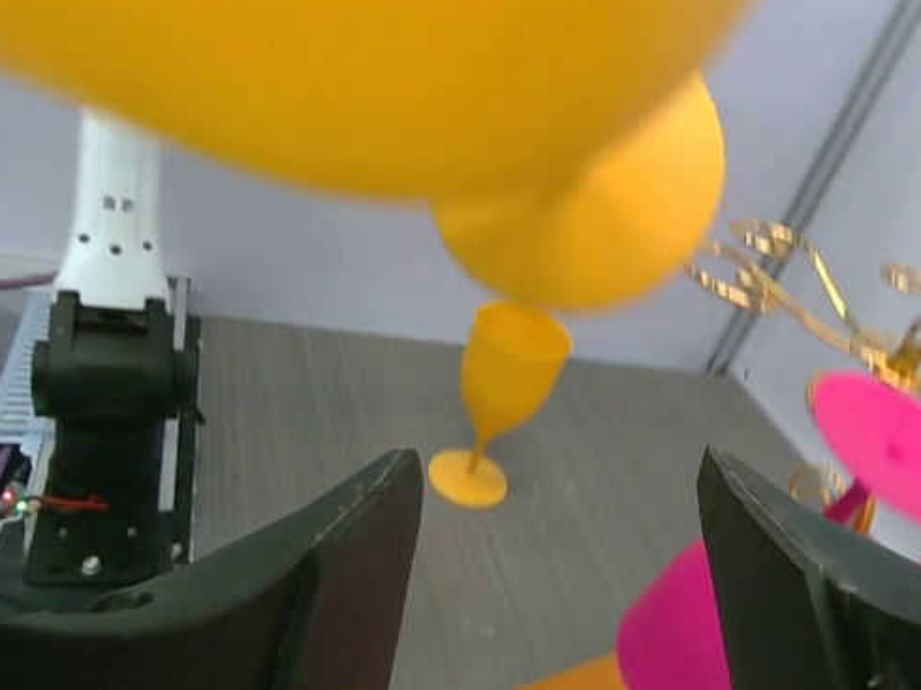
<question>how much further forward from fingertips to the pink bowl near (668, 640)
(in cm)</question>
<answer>4 cm</answer>
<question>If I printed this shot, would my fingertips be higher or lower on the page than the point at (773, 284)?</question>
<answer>lower</answer>
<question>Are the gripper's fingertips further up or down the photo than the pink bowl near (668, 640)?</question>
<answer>up</answer>
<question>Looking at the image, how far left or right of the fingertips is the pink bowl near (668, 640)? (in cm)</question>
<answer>5 cm to the right</answer>
